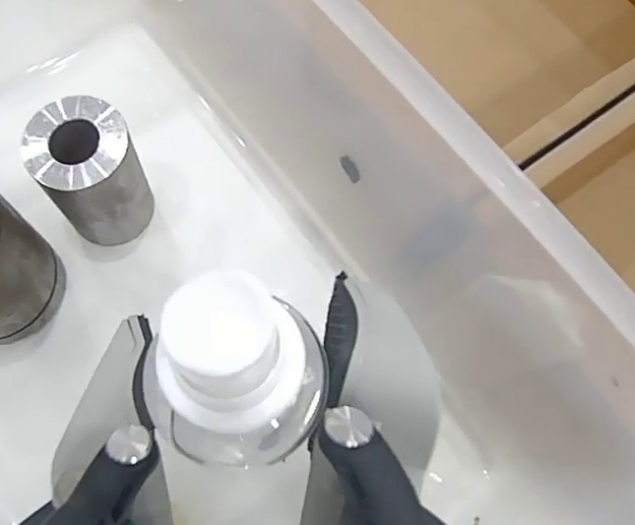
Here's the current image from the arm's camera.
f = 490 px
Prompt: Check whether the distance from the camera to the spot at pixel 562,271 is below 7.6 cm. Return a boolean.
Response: false

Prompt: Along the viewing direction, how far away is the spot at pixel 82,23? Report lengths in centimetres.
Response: 23 cm

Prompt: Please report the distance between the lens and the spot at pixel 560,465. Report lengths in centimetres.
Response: 16 cm

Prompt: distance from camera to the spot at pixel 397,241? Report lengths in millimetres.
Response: 170 mm

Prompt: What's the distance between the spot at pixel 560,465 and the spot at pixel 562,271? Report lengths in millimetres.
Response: 79 mm

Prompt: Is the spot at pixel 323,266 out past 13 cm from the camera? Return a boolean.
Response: true

